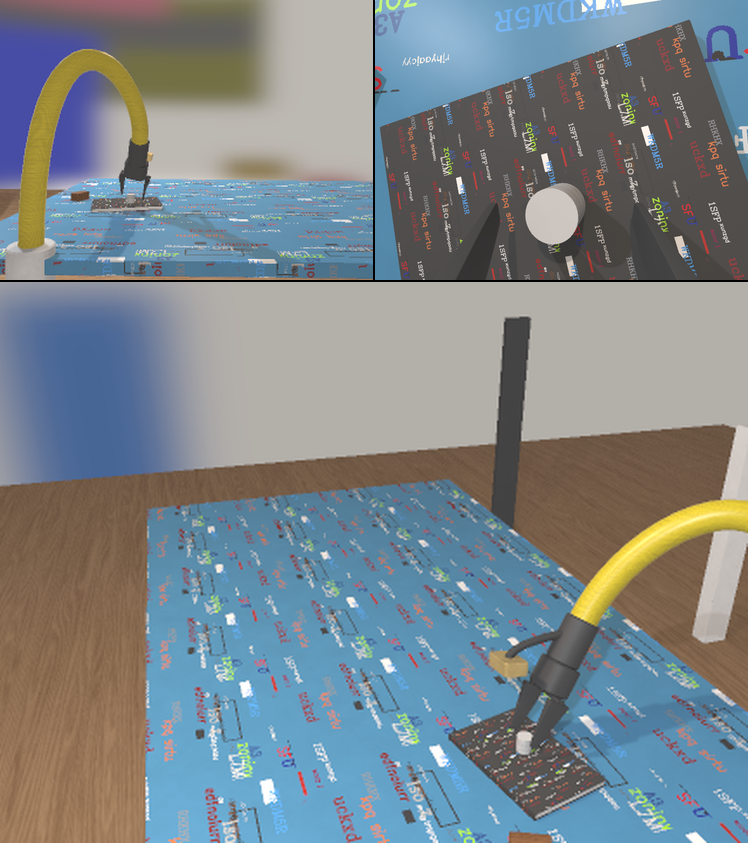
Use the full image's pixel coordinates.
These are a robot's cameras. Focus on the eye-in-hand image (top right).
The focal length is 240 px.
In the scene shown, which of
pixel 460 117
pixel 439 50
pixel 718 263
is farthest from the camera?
pixel 439 50

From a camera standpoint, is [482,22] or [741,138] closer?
[741,138]

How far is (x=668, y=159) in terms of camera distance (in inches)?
5.07

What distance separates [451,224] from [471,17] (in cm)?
15.0

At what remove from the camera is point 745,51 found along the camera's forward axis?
135 millimetres

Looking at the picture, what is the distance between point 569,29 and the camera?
16.0 cm

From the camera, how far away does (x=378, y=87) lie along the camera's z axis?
0.193 m

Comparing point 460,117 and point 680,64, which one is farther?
point 460,117

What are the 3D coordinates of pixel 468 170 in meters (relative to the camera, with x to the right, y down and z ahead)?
(-0.061, 0.020, 0.155)

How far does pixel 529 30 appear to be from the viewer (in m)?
0.167

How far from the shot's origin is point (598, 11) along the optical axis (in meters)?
0.157

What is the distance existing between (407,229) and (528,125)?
0.364 ft

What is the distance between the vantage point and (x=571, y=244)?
0.447 ft

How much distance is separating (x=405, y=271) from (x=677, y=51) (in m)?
0.221

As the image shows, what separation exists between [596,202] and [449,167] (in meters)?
0.100

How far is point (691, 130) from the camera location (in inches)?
5.01

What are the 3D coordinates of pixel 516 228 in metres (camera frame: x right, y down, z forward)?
(-0.028, 0.054, 0.144)
